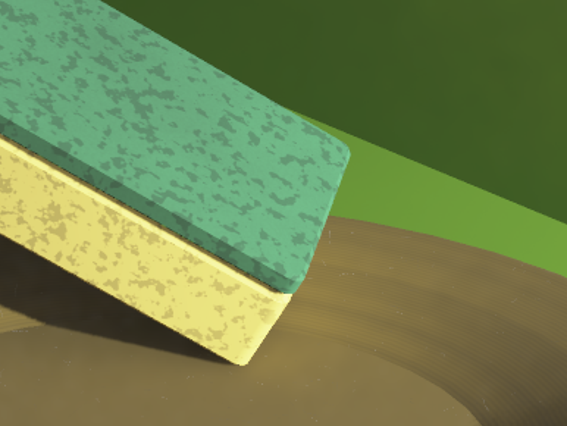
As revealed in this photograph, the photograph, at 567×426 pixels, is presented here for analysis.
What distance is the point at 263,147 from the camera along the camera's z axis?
351mm

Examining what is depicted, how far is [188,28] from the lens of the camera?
0.50 m

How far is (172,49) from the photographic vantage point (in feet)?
1.20

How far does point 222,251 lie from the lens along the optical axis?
12.54 inches

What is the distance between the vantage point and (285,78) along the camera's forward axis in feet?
1.63

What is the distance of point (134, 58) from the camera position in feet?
1.16

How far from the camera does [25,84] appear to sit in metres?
0.32

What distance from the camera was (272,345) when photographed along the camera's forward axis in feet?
1.15
